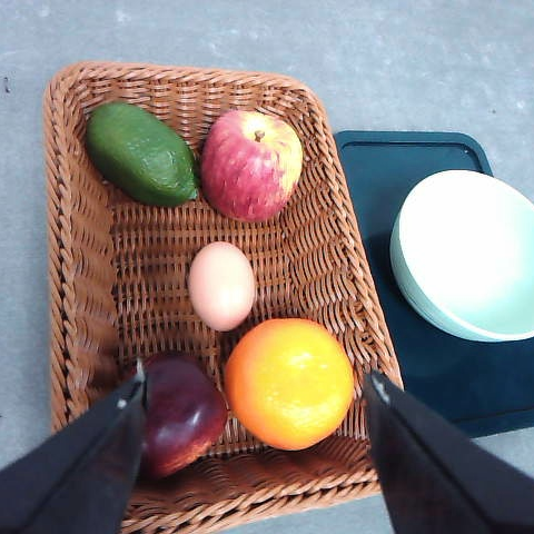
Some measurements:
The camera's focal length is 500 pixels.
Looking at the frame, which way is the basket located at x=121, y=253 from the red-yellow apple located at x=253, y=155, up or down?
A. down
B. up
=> A.
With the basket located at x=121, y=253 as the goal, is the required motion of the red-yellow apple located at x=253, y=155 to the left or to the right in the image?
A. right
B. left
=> B.
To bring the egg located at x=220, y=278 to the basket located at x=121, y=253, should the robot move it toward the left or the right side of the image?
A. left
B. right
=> A.
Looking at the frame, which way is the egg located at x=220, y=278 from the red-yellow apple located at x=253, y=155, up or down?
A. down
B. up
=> A.
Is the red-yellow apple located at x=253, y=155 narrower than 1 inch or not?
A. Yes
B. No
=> B.
